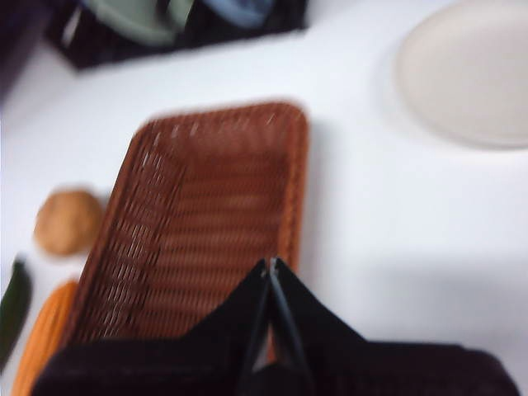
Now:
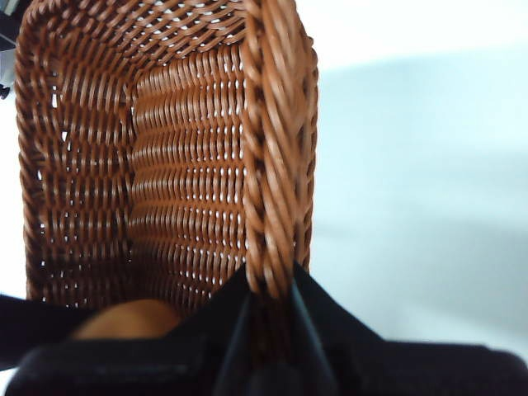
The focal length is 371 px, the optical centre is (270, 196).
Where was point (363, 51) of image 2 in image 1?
[205, 98]
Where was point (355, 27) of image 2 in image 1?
[199, 84]
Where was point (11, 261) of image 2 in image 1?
out of view
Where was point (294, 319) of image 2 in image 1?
on the gripper
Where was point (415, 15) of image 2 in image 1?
[237, 75]
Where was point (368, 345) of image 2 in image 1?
on the gripper
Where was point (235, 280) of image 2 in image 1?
on the gripper
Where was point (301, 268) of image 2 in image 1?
on the gripper
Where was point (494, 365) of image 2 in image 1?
on the gripper
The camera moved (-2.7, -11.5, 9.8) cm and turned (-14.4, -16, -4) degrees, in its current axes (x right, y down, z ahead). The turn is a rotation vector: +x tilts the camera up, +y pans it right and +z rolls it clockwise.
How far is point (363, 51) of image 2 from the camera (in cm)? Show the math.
Same point in image 1: (205, 98)
Lens distortion: small
With the camera's turn undone = (205, 98) rotated by (14.4, 16, 4) degrees = (320, -12)
Shift in y = -12 - 51 = -63 px
Pixels from centre = -12 - 196 = -208 px
Depth = (focal length · move down - pixels from centre · move ahead) / shift = (371 · (-11.5) - (-208) · 9.8) / (-63) = (-4266.5 - (-2038.4)) / (-63) = -2228.1 / (-63) = 35.4 cm
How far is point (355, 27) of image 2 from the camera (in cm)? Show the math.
Same point in image 1: (199, 84)
Lens distortion: small
With the camera's turn undone = (199, 84) rotated by (14.4, 16, 4) degrees = (314, -29)
Shift in y = -29 - 27 = -56 px
Pixels from centre = -29 - 196 = -225 px
Depth = (focal length · move down - pixels from centre · move ahead) / shift = (371 · (-11.5) - (-225) · 9.8) / (-56) = (-4266.5 - (-2205)) / (-56) = -2061.5 / (-56) = 36.8 cm
